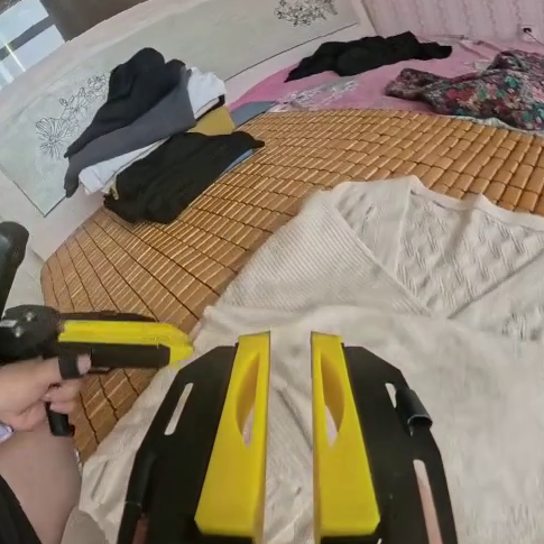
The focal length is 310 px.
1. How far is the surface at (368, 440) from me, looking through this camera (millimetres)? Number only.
67
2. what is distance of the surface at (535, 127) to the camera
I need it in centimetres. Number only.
42.2
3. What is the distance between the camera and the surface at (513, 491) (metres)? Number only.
0.135
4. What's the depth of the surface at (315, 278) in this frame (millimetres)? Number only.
348
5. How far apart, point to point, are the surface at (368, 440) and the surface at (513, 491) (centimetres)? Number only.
18.2
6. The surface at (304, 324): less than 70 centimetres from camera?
yes
